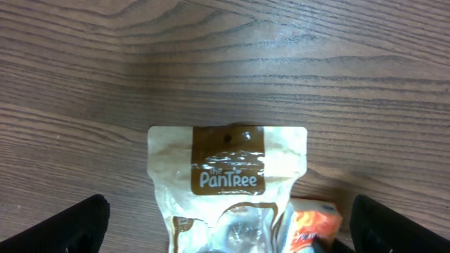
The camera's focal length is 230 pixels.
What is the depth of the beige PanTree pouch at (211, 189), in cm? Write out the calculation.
Real size: about 13.5 cm
Opposite edges: (155, 189), (290, 189)
Apparent size = 290 - 155 = 135 px
Distance from the camera = focal length * real size / apparent size = 230 * 13.5 / 135 = 23.0 cm
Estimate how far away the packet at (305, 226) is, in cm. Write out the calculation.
Real size: about 5.7 cm
Opposite edges: (281, 224), (337, 230)
Apparent size = sqrt((337 - 281)^2 + (230 - 224)^2) = 56 px
Distance from the camera = focal length * real size / apparent size = 230 * 5.7 / 56 = 23.4 cm
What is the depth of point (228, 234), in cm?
24.4
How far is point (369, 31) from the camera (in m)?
0.198
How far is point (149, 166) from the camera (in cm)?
21.9
